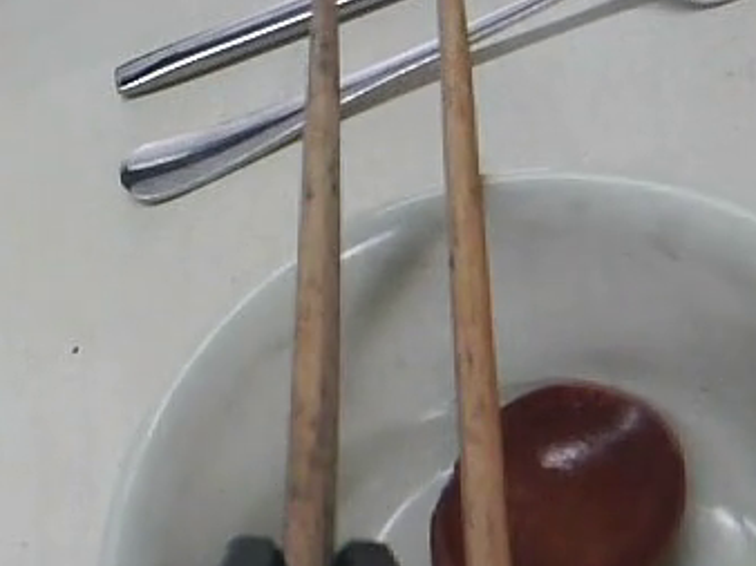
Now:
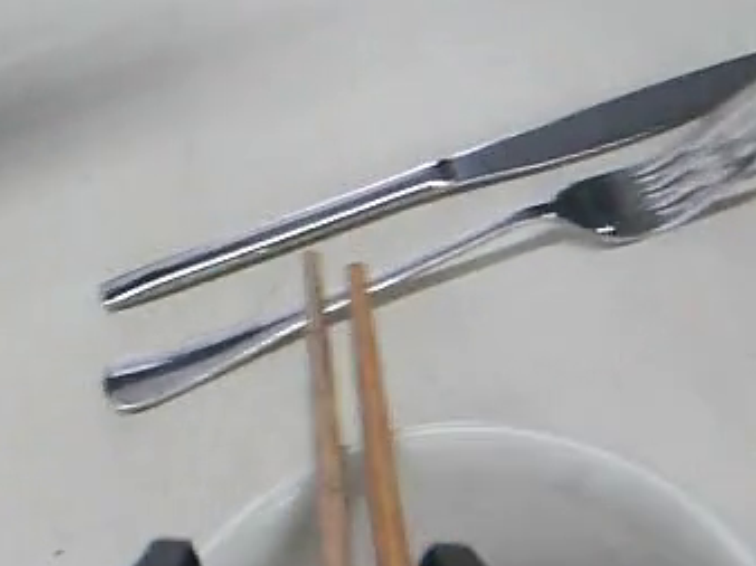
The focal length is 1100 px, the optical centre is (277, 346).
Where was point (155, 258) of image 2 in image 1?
[174, 39]
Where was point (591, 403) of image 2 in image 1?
[671, 179]
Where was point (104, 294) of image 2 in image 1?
[120, 79]
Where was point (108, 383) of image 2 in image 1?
[126, 176]
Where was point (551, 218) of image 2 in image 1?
out of view
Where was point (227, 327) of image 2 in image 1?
[256, 111]
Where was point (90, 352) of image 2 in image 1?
[106, 142]
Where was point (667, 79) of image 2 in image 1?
out of view
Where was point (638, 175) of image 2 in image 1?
out of view
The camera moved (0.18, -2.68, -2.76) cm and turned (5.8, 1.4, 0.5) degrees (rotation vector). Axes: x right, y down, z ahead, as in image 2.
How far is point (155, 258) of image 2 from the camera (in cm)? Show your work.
Same point in image 1: (174, 39)
Lens distortion: small
Without the rotation = (174, 39) rotated by (-5.8, -1.4, -0.5) degrees = (147, 156)
Shift in y = 156 - 258 = -102 px
Pixels from centre = 156 - 346 = -190 px
Depth = (focal length × move down - pixels from centre × move ahead) / shift = (1100 × (-2.68) - (-190) × (-2.76)) / (-102) = (-2948 - 524.4) / (-102) = -3472.4 / (-102) = 34.0 cm
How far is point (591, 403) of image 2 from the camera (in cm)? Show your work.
Same point in image 1: (671, 179)
Lens distortion: small
Without the rotation = (671, 179) rotated by (-5.8, -1.4, -0.5) degrees = (636, 289)
Shift in y = 289 - 403 = -114 px
Pixels from centre = 289 - 346 = -57 px
Depth = (focal length × move down - pixels from centre × move ahead) / shift = (1100 × (-2.68) - (-57) × (-2.76)) / (-114) = (-2948 - 157.32) / (-114) = -3105.32 / (-114) = 27.2 cm
